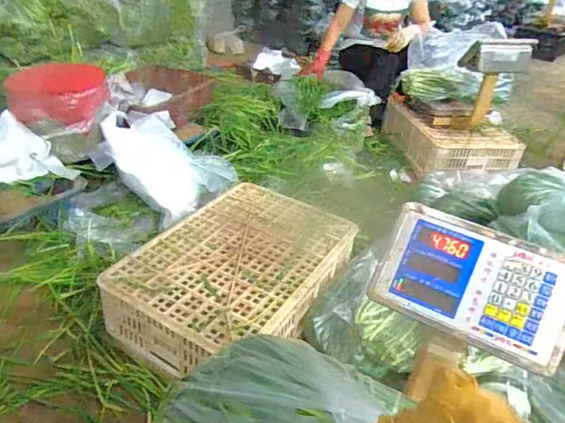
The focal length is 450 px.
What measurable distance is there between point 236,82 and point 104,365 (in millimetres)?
1925

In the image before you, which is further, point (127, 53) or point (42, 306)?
point (127, 53)

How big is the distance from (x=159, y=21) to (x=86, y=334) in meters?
1.859

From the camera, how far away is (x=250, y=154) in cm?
198.9

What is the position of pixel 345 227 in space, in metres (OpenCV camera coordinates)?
(0.187, 0.049, 1.347)

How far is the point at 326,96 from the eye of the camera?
2.170 m

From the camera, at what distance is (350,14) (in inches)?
103.70

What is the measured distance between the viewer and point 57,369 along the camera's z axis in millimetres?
1113

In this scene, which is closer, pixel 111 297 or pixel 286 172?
pixel 111 297

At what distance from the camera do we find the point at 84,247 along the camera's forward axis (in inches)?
57.80

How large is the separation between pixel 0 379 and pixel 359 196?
1419mm

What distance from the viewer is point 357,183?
1966 mm

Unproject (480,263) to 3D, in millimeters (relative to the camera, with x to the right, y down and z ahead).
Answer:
(267, 71, 622)

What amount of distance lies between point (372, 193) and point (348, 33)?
120.6 cm

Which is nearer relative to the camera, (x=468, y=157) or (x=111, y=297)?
(x=111, y=297)

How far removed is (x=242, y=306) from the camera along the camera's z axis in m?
1.035

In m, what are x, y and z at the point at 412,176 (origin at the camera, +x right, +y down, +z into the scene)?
(0.599, -0.162, 2.122)

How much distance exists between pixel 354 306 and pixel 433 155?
1.155m

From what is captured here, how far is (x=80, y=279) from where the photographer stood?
4.717ft

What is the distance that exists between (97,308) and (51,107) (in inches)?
34.30

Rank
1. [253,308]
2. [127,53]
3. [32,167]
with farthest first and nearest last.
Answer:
1. [127,53]
2. [32,167]
3. [253,308]

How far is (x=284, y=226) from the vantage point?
1.326m

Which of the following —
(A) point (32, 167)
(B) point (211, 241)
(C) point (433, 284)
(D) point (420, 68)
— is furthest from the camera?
(D) point (420, 68)
